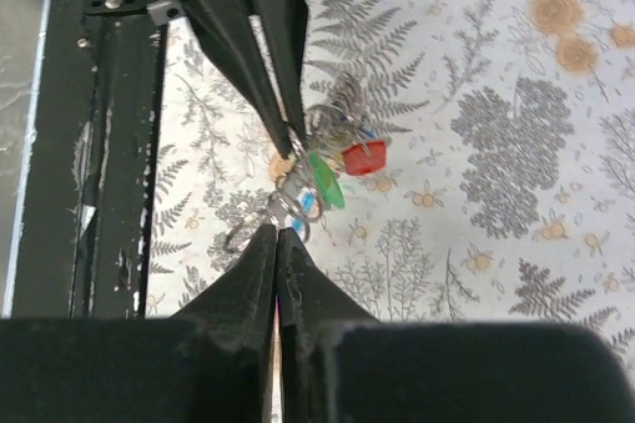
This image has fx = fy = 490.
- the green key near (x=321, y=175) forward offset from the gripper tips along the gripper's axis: 0.048m
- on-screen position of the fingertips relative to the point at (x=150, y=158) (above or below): below
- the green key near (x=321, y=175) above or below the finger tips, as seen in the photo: above
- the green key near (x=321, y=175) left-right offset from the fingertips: 0.017m to the right
